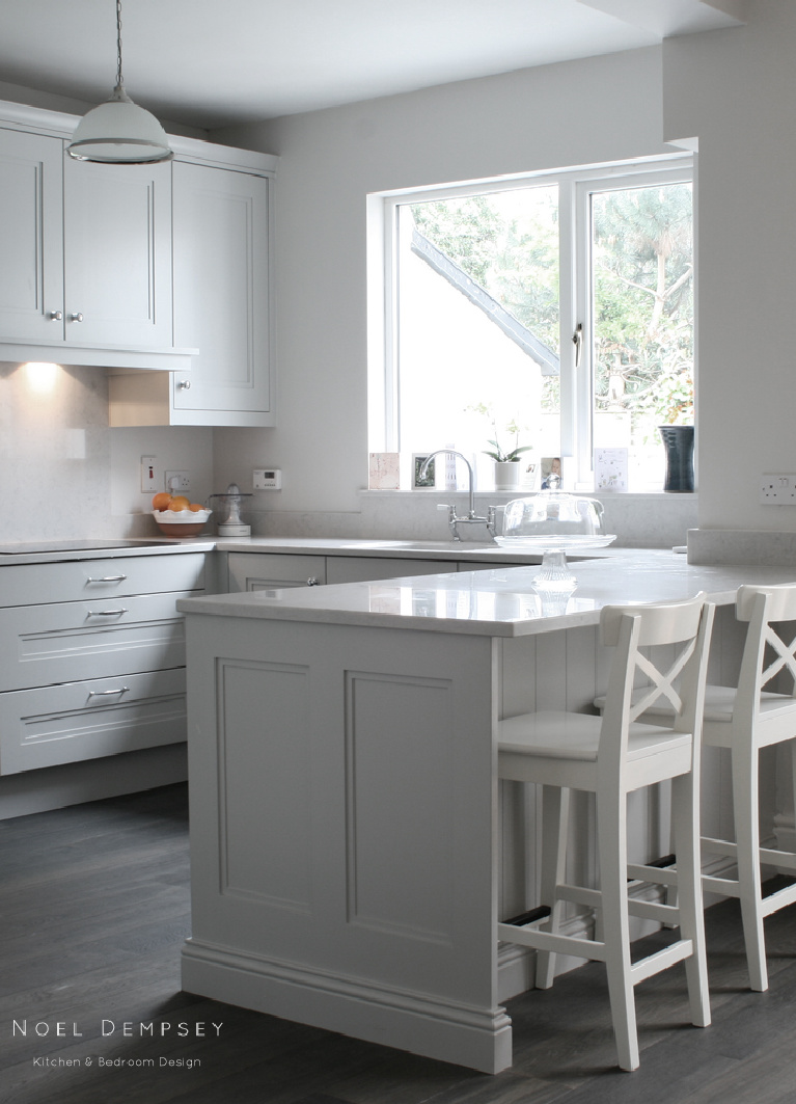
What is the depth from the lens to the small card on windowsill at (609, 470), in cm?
444.5
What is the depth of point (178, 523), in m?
5.01
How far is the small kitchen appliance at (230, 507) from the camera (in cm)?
522.7
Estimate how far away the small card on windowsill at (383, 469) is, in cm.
498.4
